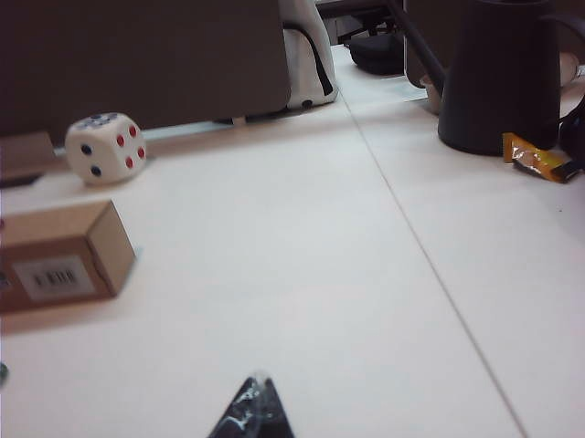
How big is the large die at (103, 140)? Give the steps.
True size ~ 10.8 cm
Opposite edges: (97, 115), (114, 183)
Apparent size = sqrt((114 - 97)**2 + (183 - 115)**2) = 70 px
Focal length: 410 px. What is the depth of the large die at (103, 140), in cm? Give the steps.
Distance = focal length * true size / apparent size = 410 * 10.8 / 70 = 63.3 cm
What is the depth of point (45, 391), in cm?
29.7
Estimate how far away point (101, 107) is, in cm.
71.6
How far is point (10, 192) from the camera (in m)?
0.647
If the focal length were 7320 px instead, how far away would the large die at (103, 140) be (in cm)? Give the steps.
Distance = focal length * true size / apparent size = 7320 * 10.8 / 70 = 1129.4 cm
